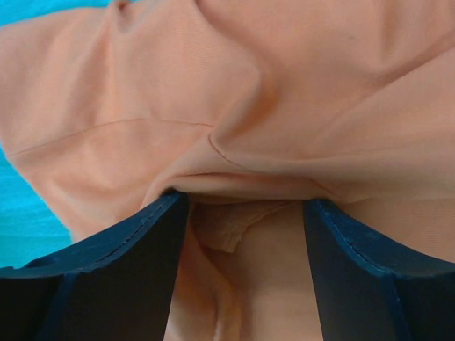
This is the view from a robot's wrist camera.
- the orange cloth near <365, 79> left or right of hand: right
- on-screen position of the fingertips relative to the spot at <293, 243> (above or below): above
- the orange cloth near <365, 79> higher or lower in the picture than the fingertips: higher
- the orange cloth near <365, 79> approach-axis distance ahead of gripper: 1.4cm
